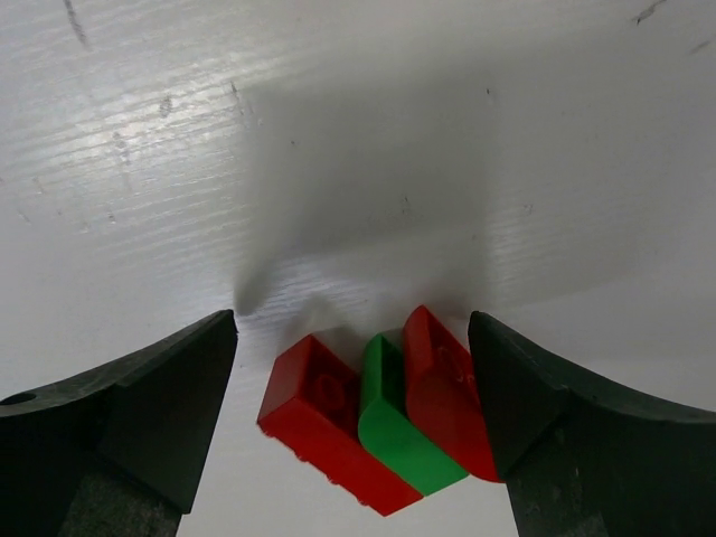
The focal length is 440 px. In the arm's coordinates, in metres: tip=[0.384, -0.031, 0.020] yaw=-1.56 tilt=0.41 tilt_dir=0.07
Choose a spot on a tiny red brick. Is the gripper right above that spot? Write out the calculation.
Tiny red brick: at (311, 397)
Spot straight below the gripper: (351, 310)
Offset right in the image ≈ -0.010 m
Offset up in the image ≈ -0.008 m
Image right, in the arm's axes = (cos(yaw), sin(yaw)) = (cos(-1.56), sin(-1.56)) = (0.011, -1.000)
Image up, in the arm's axes = (-sin(yaw), cos(yaw)) = (1.000, 0.011)
Move = offset right × image right + offset up × image up = -0.010 × (0.011, -1.000) + (-0.008) × (1.000, 0.011) = (-0.008, 0.010) m
Goal = tip + move = (0.384, -0.031) + (-0.008, 0.010) = (0.376, -0.021) m
Distance to move = √((-0.008)² + 0.010²) = 0.013 m
Lined up (within 0.02 m)? 0.013 < 0.02, so yes
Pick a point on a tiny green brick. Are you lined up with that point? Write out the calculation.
Tiny green brick: at (388, 436)
Spot straight below the gripper: (351, 310)
Offset right in the image ≈ 0.013 m
Offset up in the image ≈ -0.018 m
Image right, in the arm's axes = (cos(yaw), sin(yaw)) = (cos(-1.56), sin(-1.56)) = (0.011, -1.000)
Image up, in the arm's axes = (-sin(yaw), cos(yaw)) = (1.000, 0.011)
Move = offset right × image right + offset up × image up = 0.013 × (0.011, -1.000) + (-0.018) × (1.000, 0.011) = (-0.018, -0.013) m
Goal = tip + move = (0.384, -0.031) + (-0.018, -0.013) = (0.366, -0.044) m
Distance to move = √((-0.018)² + (-0.013)²) = 0.022 m
Lined up (within 0.02 m)? 0.022 ≥ 0.02, so no
